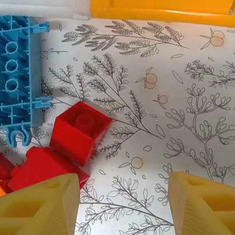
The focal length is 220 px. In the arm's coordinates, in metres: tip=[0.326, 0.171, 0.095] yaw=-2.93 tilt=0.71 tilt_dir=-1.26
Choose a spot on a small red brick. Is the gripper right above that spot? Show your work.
Small red brick: pixel (80, 132)
Where the gripper would land: (132, 172)
Offset right in the picture ≈ -0.033 m
Offset up in the picture ≈ 0.028 m
Picture right, in the arm's axes = (cos(yaw), sin(yaw)) = (cos(-2.93), sin(-2.93)) = (-0.978, -0.210)
Picture up, in the arm's axes = (-sin(yaw), cos(yaw)) = (0.210, -0.978)
Move = offset right × picture right + offset up × picture up = -0.033 × (-0.978, -0.210) + 0.028 × (0.210, -0.978) = (0.038, -0.020) m
New position = tip + move = (0.326, 0.171) + (0.038, -0.020) = (0.364, 0.151) m
Length of the move = √(0.038² + (-0.020)²) = 0.043 m
Lined up (within 0.02 m)? 0.043 ≥ 0.02, so no
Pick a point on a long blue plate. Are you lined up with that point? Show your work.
Long blue plate: pixel (12, 79)
Where the gripper would land: (132, 172)
Offset right in the picture ≈ -0.088 m
Offset up in the picture ≈ 0.069 m
Picture right, in the arm's axes = (cos(yaw), sin(yaw)) = (cos(-2.93), sin(-2.93)) = (-0.978, -0.210)
Picture up, in the arm's axes = (-sin(yaw), cos(yaw)) = (0.210, -0.978)
Move = offset right × picture right + offset up × picture up = -0.088 × (-0.978, -0.210) + 0.069 × (0.210, -0.978) = (0.101, -0.049) m
New position = tip + move = (0.326, 0.171) + (0.101, -0.049) = (0.427, 0.122) m
Length of the move = √(0.101² + (-0.049)²) = 0.112 m
Lined up (within 0.02 m)? 0.112 ≥ 0.02, so no
